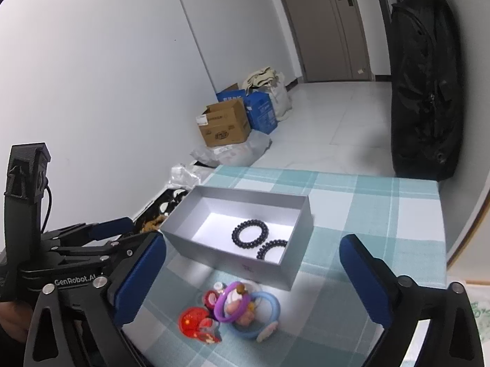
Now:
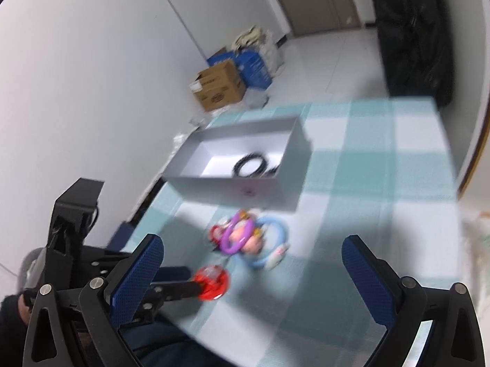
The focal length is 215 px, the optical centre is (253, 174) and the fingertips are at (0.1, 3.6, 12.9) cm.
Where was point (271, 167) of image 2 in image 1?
[272, 239]
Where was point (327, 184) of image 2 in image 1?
[324, 264]
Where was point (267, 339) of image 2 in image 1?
out of view
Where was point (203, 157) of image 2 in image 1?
[203, 211]
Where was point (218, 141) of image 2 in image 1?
[220, 199]
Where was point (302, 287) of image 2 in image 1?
[290, 361]
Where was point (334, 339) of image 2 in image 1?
out of view
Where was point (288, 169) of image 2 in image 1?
[291, 253]
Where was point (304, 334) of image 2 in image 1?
out of view
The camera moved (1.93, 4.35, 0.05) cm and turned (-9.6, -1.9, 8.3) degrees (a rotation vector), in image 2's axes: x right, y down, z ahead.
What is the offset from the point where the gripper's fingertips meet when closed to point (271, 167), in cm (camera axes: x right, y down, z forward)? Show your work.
Match in image 1: (272, 239)
Lens distortion: small
Without the rotation = (272, 239) rotated by (9.6, 1.9, -8.3) degrees = (285, 198)
Parallax in y = 198 − 167 = 31 px
Pixels from centre = 198 − 174 = 24 px
Depth = (focal length × move down − pixels from centre × move ahead) ÷ parallax = (215 × 4.35 − 24 × 0.05) ÷ 31 = (935.25 − 1.2) ÷ 31 = 934.05 ÷ 31 = 30.1 cm
Right of the camera = (x − centre x) × depth ÷ focal length = (271 − 253) × 30.1 ÷ 215 = 2.5 cm
Down from the camera = (y − centre y) × depth ÷ focal length = (167 − 174) × 30.1 ÷ 215 = -1.0 cm
From the fingertips = (right, down, depth) − fingertips = (2.5, -1.0, 30.1) − (0.1, 3.6, 12.9) = (2.4, -4.6, 17.2) cm
If I closed now, would that point be between the fingertips? no
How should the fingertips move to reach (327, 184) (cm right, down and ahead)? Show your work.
Match in image 1: (324, 264)
Lens distortion: too large to triangulate
Depth by eye ≈ 23.8 cm
Right of the camera ≈ 8.5 cm
Down from the camera ≈ 1.2 cm
From the fingertips = (right, down, depth) − fingertips = (8.5, 1.2, 23.8) − (0.1, 3.6, 12.9) = (8.4, -2.4, 10.9) cm
If I closed now, would that point be between the fingertips? no
